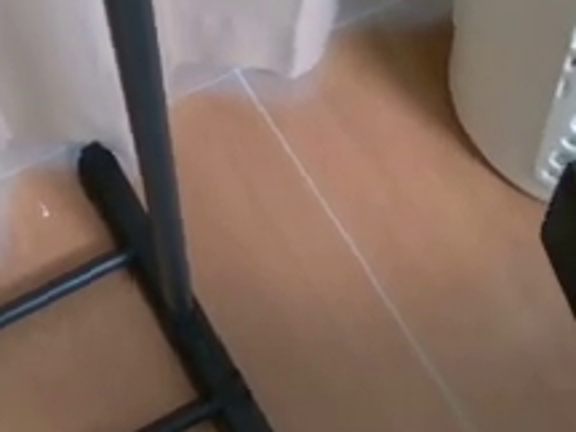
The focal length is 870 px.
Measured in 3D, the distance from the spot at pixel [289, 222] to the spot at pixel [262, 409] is 19.0 centimeters.
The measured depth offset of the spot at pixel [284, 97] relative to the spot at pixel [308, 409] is 15.3 centimeters.
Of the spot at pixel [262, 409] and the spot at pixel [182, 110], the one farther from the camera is the spot at pixel [182, 110].
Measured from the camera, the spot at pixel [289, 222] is 87.9 centimeters away.
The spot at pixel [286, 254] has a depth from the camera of 86.3 centimeters.
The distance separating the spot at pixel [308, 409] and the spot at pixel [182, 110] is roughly 34.4 centimeters.
